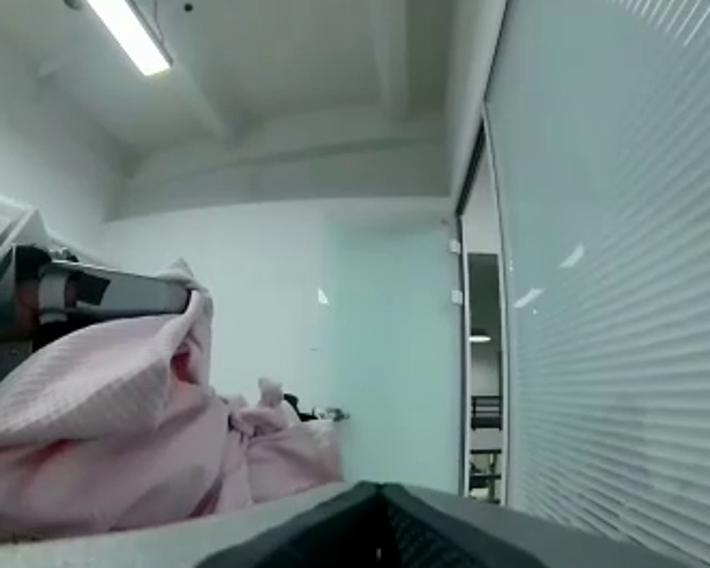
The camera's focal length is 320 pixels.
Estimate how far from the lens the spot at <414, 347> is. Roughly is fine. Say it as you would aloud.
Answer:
Two hundred two centimetres
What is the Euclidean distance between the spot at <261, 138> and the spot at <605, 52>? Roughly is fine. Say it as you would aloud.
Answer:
Three hundred centimetres
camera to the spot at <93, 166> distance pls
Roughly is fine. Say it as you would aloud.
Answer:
Two hundred seventy-nine centimetres
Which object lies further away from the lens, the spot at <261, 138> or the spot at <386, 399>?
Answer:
The spot at <261, 138>
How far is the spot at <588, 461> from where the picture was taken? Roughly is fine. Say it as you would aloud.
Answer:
Forty-eight centimetres
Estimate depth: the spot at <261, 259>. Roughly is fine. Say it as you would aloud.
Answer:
Two hundred forty-four centimetres
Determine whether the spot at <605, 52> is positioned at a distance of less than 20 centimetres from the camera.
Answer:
No
